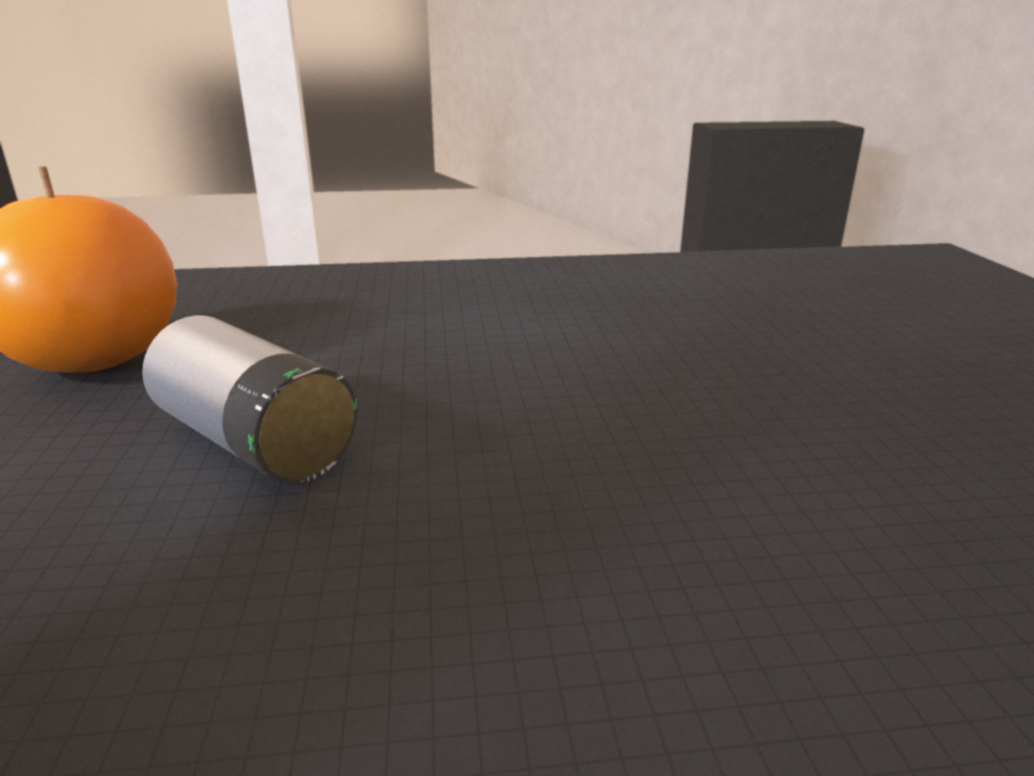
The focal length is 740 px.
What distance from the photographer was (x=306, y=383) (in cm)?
19.3

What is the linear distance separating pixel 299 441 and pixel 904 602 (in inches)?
5.97

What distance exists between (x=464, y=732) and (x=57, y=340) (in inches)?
7.61

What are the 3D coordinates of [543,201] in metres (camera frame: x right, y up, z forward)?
(0.138, 0.976, 3.850)

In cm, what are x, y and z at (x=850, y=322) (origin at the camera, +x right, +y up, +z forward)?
(14.2, 2.8, 31.4)

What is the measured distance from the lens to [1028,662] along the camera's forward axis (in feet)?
0.481

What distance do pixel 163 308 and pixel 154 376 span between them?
2.22 inches

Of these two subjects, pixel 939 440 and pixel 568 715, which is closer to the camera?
pixel 568 715

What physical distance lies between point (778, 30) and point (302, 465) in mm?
2637

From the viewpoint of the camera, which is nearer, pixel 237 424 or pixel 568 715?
pixel 568 715

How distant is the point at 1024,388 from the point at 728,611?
17.1cm

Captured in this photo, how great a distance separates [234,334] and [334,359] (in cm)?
6.5

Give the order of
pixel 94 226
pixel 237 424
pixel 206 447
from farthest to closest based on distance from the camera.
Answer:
pixel 94 226 > pixel 206 447 > pixel 237 424

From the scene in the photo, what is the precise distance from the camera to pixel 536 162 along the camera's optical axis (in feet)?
12.549

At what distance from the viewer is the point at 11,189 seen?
1.509m

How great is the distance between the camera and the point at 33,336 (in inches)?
9.37

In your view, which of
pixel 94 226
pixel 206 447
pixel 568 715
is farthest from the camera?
pixel 94 226

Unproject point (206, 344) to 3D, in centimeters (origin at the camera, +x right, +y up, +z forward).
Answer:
(-8.9, 1.2, 21.0)

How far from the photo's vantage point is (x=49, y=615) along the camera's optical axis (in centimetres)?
15.8

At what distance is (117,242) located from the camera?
0.245 m

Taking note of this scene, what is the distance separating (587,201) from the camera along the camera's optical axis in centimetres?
350.8

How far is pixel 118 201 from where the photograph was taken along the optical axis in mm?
4112

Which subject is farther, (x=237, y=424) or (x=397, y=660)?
(x=237, y=424)
